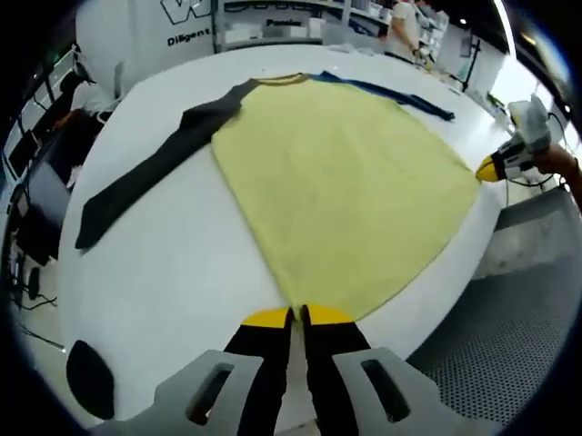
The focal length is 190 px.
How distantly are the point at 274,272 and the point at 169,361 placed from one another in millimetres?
112

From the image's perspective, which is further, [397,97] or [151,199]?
[397,97]

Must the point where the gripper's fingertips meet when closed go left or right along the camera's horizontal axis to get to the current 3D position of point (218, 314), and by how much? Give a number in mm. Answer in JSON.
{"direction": "left", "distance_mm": 51}

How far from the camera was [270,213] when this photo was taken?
0.162 metres

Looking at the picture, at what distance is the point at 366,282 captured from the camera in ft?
0.435

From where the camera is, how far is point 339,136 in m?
0.225

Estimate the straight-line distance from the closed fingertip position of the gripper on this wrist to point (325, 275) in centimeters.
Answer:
2.8

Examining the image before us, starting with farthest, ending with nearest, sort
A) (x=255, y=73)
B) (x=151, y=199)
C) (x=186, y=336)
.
(x=255, y=73), (x=151, y=199), (x=186, y=336)

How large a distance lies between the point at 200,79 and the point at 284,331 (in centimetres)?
58.7

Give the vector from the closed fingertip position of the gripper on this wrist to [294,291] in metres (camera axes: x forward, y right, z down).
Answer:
(0.004, 0.002, 0.001)

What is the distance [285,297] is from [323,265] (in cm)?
3.6

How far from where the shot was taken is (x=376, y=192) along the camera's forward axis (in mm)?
180

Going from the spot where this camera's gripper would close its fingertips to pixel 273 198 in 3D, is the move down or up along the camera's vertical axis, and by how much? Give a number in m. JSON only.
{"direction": "up", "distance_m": 0.067}

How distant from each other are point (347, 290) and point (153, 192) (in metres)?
0.214

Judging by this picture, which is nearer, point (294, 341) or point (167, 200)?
point (294, 341)

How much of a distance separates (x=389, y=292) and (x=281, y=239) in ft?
0.312

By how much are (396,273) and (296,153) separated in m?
0.156

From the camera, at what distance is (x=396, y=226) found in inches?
6.29

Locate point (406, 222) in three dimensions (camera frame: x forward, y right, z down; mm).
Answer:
(163, 105, 5)

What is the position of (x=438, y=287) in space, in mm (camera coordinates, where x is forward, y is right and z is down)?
(129, 128, 63)

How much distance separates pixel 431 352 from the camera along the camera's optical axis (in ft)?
0.321

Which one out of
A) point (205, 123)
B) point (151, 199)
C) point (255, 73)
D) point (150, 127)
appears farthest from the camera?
point (255, 73)

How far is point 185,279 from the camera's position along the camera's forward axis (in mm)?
126

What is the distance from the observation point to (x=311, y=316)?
93 millimetres

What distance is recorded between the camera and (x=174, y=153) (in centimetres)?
19.5

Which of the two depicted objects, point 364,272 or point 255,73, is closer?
point 364,272

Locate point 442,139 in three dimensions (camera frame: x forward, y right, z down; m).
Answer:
(0.271, 0.286, -0.152)
